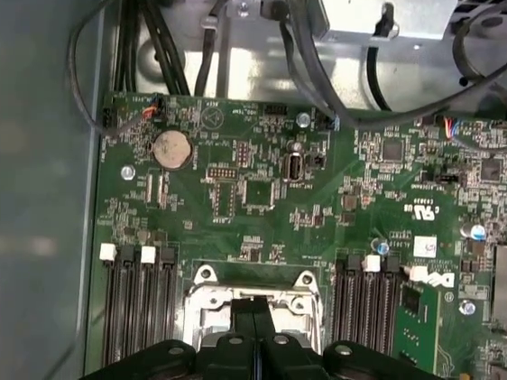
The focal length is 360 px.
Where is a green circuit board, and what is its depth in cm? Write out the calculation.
Pixel: (256, 194)
Edge pixels: (95, 234), (506, 240)
Size in the image = sqrt((506 - 95)^2 + (240 - 234)^2) = 411 px
Actual size: about 23.1 cm
Distance from the camera = focal length * actual size / size in the image = 360 * 23.1 / 411 = 20.2 cm
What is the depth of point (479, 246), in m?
0.20
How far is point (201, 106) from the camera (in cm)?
19.8
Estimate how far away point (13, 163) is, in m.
0.12
